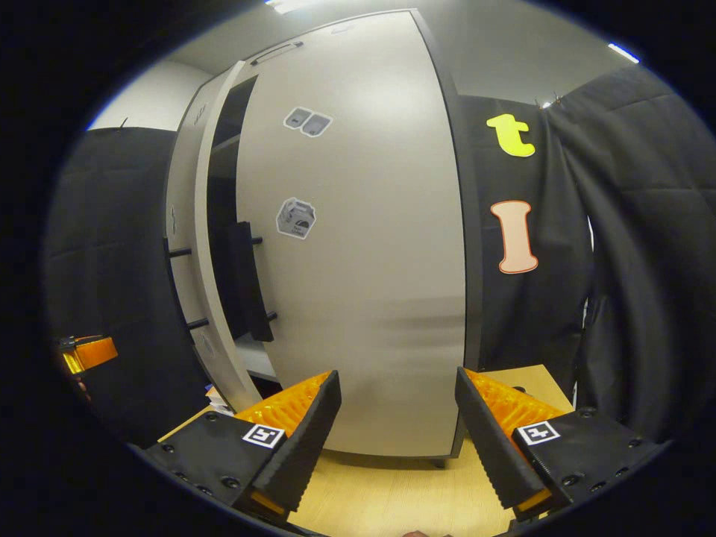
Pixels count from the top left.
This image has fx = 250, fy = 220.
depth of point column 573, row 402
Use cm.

Estimated at 53.2 centimetres.

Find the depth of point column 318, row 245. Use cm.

Estimated at 23.8 centimetres.

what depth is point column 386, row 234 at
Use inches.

Maybe 8.6 inches.

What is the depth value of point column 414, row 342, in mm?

232 millimetres from the camera.

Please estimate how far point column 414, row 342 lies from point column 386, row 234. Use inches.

Straight line: 5.1 inches.

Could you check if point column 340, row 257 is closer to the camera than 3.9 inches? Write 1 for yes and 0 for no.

0

